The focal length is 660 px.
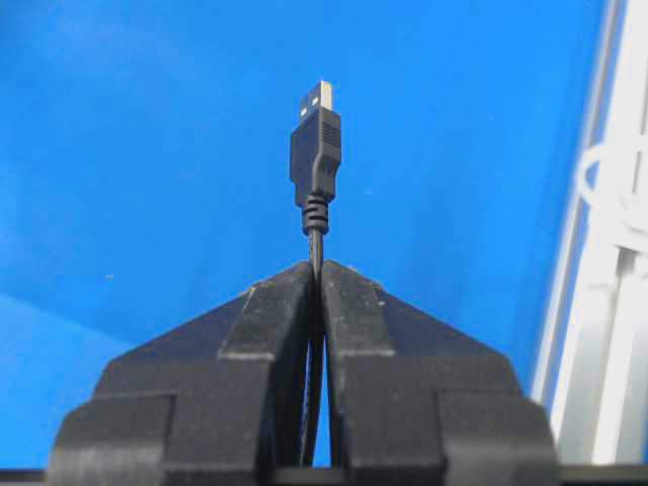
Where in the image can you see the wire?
[315, 193]

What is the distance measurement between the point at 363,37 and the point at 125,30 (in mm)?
102

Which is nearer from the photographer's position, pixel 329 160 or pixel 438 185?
pixel 329 160

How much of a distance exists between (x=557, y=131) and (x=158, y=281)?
172 millimetres

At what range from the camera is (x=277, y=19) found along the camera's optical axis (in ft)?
0.943

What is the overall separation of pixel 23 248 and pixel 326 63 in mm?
142

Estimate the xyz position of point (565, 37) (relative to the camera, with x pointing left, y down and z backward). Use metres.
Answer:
(-0.110, -0.096, -0.294)

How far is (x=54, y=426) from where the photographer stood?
0.215m

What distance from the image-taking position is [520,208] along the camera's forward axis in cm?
25.8

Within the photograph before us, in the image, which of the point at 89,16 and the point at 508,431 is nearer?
the point at 508,431

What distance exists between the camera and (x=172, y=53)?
0.277m

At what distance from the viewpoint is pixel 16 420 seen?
215 millimetres

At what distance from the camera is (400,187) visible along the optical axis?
0.258 meters

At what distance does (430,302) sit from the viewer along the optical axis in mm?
240

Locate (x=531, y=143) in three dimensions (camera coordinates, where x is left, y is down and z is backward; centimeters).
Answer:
(-8.7, -4.5, -27.1)

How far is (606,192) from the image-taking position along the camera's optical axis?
22.8 centimetres

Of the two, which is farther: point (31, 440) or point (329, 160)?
point (31, 440)

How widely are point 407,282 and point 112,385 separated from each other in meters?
0.177
